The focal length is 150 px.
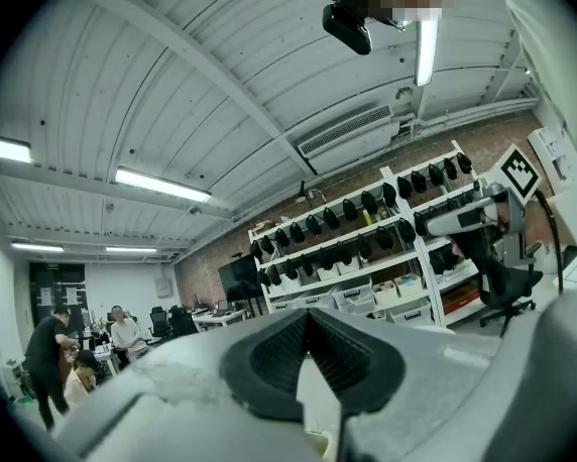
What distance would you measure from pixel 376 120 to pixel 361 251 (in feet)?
5.070

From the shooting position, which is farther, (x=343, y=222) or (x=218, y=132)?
(x=343, y=222)

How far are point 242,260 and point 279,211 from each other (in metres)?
1.090

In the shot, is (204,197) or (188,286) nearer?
(204,197)

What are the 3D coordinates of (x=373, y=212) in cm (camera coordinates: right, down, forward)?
(88.6, -19.8, 143.6)

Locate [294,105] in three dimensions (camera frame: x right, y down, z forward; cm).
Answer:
(3.3, -135.9, 137.4)

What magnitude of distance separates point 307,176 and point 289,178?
35.8 centimetres

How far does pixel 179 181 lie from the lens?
1941 mm

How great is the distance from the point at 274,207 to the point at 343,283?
1.803 m

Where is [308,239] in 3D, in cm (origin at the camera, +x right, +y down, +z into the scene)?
(31.7, 14.0, 243.6)

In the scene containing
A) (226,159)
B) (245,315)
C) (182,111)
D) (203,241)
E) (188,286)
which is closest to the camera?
(182,111)

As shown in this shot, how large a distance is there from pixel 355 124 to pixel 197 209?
97.28 inches

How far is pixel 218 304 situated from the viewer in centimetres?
295.9

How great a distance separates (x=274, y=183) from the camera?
274.7 centimetres

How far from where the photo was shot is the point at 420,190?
1202 millimetres

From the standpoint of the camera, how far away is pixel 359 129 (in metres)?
1.499

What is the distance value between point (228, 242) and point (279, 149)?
232.9cm

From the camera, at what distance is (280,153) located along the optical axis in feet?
6.769

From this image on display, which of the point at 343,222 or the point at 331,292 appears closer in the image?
the point at 331,292

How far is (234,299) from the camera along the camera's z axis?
8.554 feet

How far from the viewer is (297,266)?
1.895 metres

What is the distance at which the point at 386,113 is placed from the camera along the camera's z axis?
1293 mm

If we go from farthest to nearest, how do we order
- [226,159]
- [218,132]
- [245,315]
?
[245,315] → [226,159] → [218,132]
